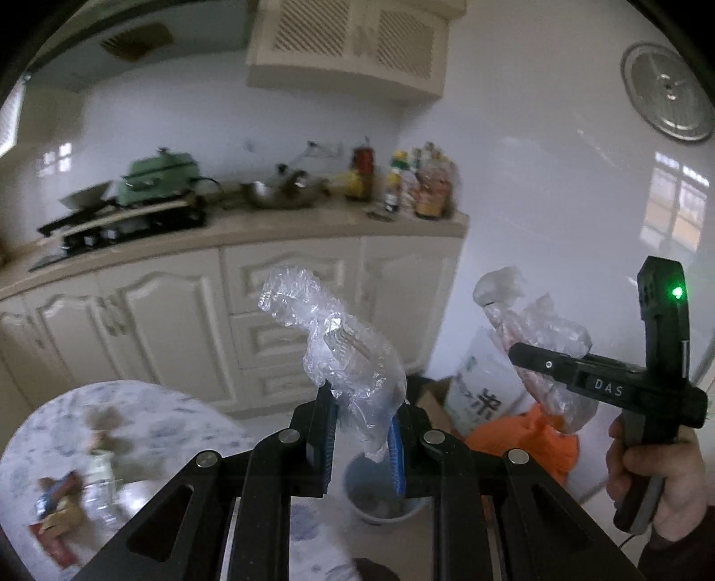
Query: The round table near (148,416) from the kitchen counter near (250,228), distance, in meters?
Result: 0.543 meters
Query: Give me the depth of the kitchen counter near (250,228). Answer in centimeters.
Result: It's 68.5 centimeters away.
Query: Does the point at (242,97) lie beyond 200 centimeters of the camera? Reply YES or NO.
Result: NO
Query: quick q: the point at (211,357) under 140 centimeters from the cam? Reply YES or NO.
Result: YES
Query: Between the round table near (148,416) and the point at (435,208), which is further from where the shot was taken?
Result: It's the point at (435,208).
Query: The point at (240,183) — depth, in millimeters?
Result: 1072 millimeters.
